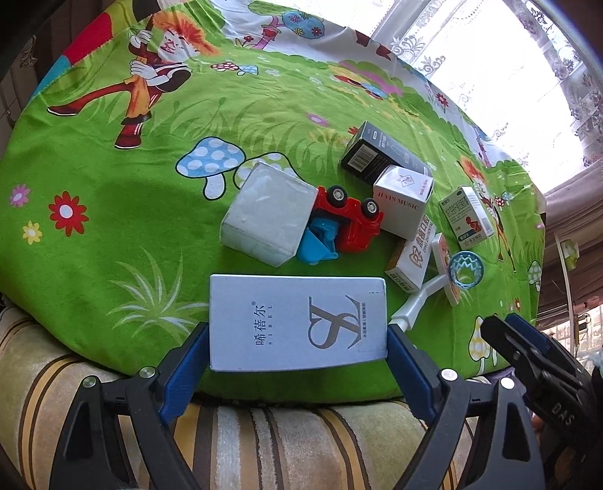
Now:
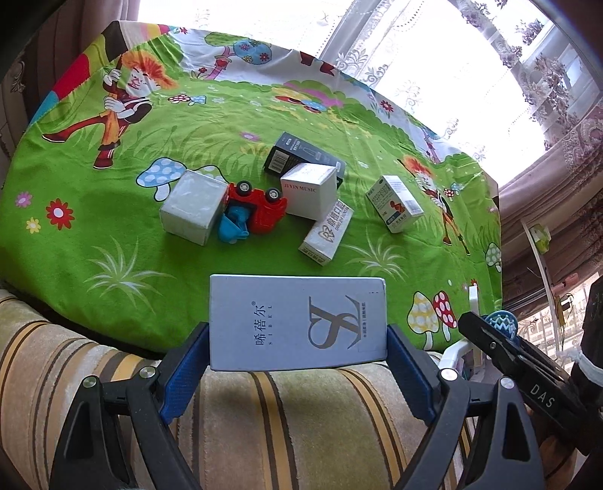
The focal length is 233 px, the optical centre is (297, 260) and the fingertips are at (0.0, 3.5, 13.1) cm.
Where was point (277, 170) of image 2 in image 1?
[358, 168]
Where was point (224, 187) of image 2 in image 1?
[314, 193]
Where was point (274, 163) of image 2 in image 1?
[357, 159]
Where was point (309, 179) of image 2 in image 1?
[410, 193]
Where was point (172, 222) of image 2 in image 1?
[239, 239]
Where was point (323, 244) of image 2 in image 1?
[413, 269]
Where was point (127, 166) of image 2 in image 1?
[161, 146]
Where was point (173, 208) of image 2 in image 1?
[245, 222]
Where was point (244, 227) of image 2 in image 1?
[332, 247]
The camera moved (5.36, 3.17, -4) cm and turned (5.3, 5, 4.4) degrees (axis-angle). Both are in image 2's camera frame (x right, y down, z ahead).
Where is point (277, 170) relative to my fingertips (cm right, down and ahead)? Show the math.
Same point in image 1: (358, 168)
Lens distortion: too large to triangulate
Estimated depth ≈ 24.4 cm
Right of the camera ≈ -2.2 cm
Down from the camera ≈ -10.0 cm
From the fingertips = (right, down, depth) - fingertips = (-2.2, -10.0, 24.4) - (0.0, 3.5, 13.1) = (-2.2, -13.5, 11.3) cm
Between the fingers? no
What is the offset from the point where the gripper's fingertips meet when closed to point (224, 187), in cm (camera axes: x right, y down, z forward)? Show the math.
Same point in image 1: (314, 193)
Lens distortion: too large to triangulate
Estimated depth ≈ 17.3 cm
Right of the camera ≈ -5.8 cm
Down from the camera ≈ -5.8 cm
From the fingertips = (right, down, depth) - fingertips = (-5.8, -5.8, 17.3) - (0.0, 3.5, 13.1) = (-5.8, -9.3, 4.2) cm
Between the fingers? no
